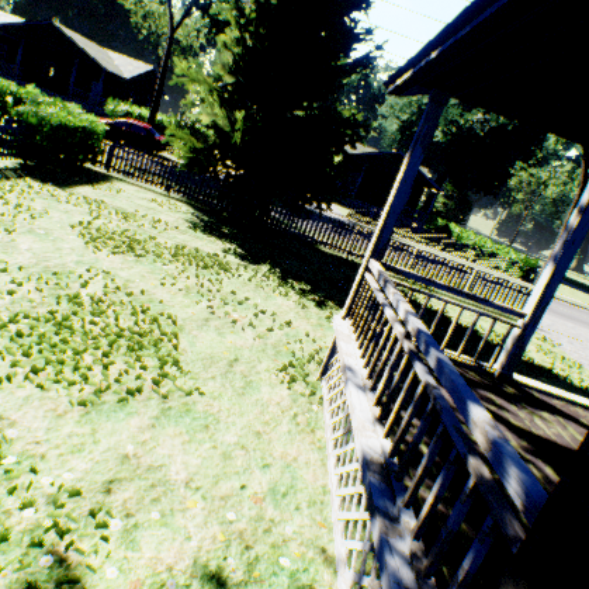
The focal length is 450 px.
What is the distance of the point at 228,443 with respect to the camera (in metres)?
4.94

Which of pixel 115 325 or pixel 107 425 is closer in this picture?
pixel 107 425

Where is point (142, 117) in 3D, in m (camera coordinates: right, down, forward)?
(-12.68, -14.78, 35.93)

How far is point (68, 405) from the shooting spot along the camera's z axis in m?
4.55

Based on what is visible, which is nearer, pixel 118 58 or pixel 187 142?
pixel 187 142

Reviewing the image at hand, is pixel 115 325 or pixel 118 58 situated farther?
pixel 118 58

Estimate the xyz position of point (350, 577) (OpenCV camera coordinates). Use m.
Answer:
(0.43, 2.18, 3.69)

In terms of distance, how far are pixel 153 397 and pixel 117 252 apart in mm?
4855

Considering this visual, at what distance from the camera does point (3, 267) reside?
6579 millimetres

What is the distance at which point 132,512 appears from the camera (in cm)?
372

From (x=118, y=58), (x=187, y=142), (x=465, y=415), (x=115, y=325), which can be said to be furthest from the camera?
(x=118, y=58)

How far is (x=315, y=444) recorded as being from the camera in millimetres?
5508

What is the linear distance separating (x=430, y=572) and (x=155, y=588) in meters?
1.88

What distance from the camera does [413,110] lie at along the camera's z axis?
5842 centimetres

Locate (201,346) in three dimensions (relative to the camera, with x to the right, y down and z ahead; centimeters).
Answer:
(-140, 76, 673)

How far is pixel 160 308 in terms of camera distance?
24.4ft

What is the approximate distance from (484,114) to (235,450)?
2415 inches

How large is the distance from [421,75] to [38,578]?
5.62 metres

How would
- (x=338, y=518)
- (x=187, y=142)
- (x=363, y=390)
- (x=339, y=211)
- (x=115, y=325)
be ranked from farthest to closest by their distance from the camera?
(x=339, y=211)
(x=187, y=142)
(x=115, y=325)
(x=363, y=390)
(x=338, y=518)

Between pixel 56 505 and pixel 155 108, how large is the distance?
3446cm

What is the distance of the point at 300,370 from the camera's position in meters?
7.03

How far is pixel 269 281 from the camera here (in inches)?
436

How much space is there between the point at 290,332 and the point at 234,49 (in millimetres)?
10784
